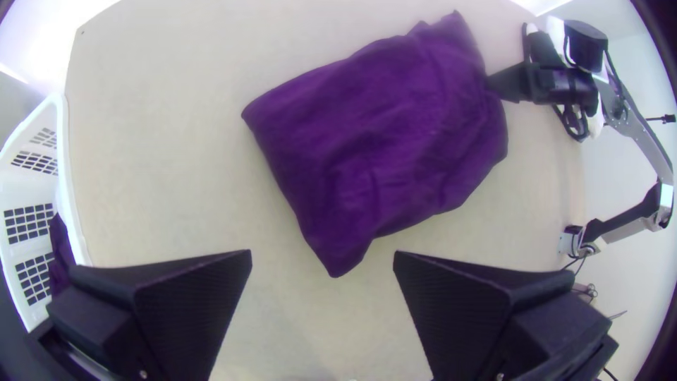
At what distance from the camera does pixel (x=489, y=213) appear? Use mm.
313 mm
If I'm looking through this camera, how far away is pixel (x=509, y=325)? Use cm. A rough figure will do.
4 cm
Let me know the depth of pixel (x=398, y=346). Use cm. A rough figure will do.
29 cm
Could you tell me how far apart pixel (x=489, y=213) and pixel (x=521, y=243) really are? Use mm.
138 mm
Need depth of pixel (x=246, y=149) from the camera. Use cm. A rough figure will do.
24 cm
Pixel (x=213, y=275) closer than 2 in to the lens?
no
